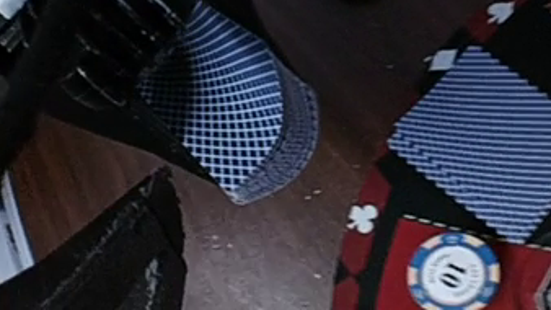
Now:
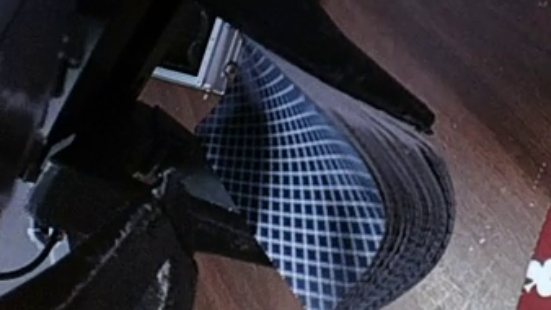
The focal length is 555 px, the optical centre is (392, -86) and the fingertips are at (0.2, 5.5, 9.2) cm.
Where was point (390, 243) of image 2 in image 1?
[279, 145]
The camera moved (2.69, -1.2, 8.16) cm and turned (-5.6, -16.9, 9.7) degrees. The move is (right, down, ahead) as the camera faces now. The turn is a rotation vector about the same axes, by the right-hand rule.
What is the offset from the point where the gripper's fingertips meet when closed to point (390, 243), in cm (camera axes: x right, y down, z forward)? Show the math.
Match in image 1: (279, 145)
Lens distortion: too large to triangulate
Estimated depth: about 9.5 cm
Right of the camera: about 0.0 cm
Down from the camera: about 6.5 cm
Offset = (right, down, depth) - fingertips = (0.0, 6.5, 9.5) - (0.2, 5.5, 9.2) = (-0.2, 1.0, 0.3) cm
Between the fingers? maybe
